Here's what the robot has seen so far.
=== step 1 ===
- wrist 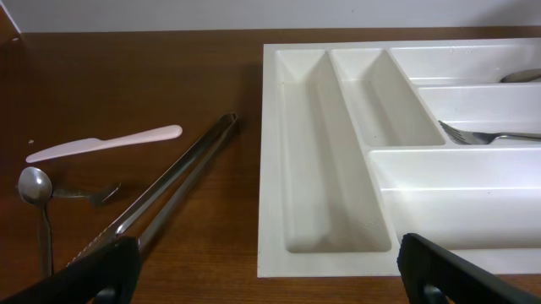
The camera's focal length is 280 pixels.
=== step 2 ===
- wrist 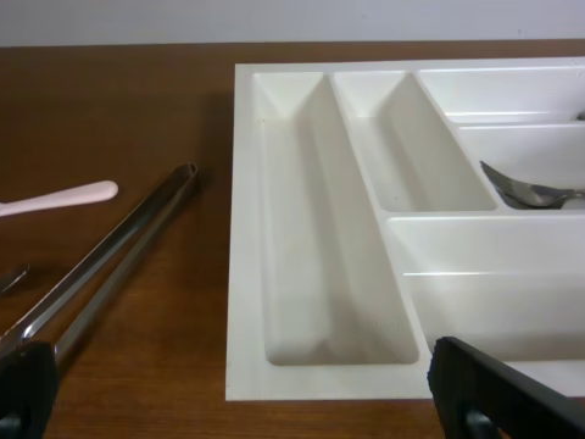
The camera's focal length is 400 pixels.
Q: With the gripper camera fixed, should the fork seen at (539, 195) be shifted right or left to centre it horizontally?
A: left
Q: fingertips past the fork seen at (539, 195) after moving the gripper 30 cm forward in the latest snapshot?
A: yep
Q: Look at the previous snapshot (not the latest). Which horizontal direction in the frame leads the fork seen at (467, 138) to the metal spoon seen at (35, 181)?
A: left
